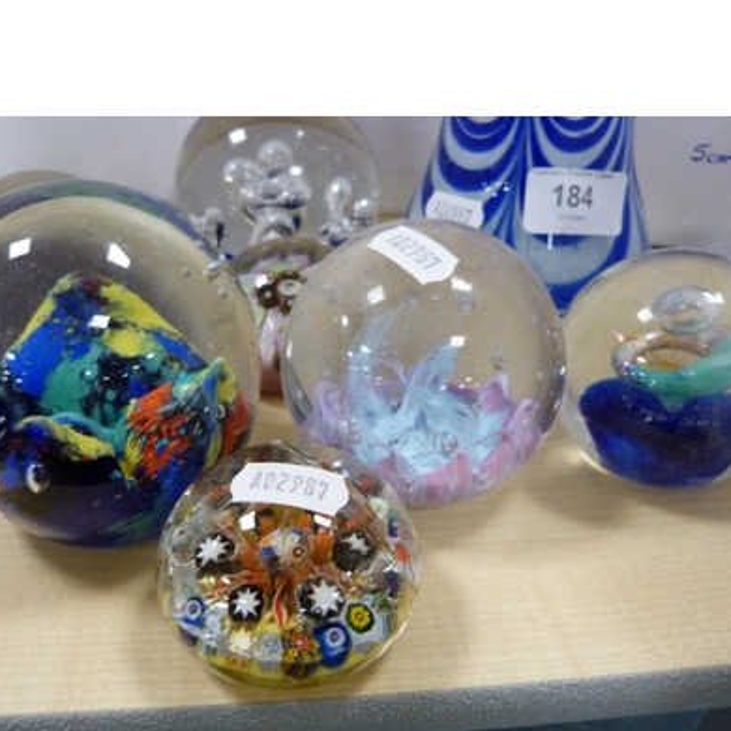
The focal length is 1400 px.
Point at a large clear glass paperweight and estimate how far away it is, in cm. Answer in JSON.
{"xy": [426, 358], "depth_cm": 37.2}
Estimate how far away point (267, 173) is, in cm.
46.0
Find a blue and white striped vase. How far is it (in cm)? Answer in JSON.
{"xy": [542, 192], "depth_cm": 43.4}
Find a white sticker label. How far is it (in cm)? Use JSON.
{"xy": [291, 486], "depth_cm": 34.0}
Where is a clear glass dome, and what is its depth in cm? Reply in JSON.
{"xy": [85, 360], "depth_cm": 34.2}
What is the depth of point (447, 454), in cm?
37.6
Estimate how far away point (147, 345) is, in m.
0.350
